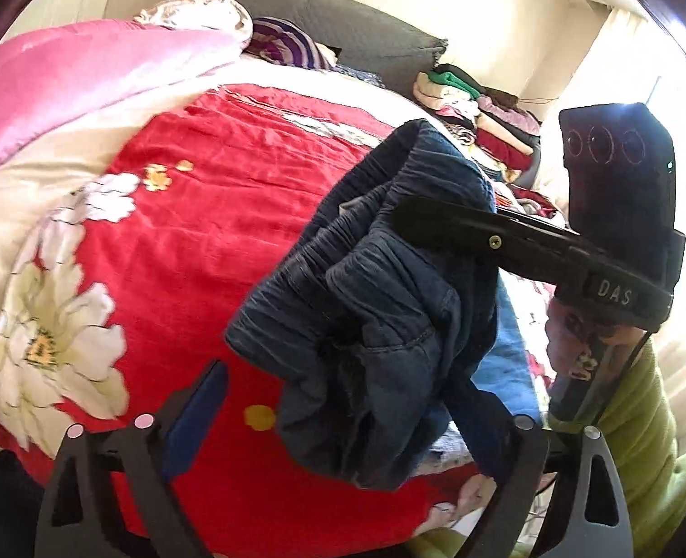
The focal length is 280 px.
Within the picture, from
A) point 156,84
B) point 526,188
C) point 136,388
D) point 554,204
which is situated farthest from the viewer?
point 526,188

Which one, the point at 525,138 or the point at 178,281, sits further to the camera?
the point at 525,138

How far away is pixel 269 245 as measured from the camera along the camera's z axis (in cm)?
21.7

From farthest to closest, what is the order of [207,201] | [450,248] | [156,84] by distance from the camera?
[156,84] → [207,201] → [450,248]

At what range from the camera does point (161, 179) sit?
0.720 ft

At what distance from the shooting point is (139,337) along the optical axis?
13.2cm

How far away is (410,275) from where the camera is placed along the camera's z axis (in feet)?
0.300

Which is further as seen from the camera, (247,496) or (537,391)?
(537,391)

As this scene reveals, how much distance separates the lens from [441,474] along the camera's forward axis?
16.5cm

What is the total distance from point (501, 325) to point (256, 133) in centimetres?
36.6

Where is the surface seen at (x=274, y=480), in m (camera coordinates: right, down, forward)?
(-0.038, 0.113, 0.124)

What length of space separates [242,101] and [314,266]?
0.505m

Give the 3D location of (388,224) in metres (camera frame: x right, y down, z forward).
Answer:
(0.016, -0.020, 0.098)

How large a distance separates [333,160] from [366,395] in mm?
331

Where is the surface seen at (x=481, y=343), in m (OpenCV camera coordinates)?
(0.061, 0.028, 0.110)

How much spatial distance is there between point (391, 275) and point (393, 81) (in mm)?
2160

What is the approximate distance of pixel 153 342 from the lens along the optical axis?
0.442ft

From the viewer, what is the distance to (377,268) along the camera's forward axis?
0.293 ft

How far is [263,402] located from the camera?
14.8 centimetres

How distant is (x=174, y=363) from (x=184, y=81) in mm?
734

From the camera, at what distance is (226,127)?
11.37 inches

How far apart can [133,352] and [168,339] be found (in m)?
0.025
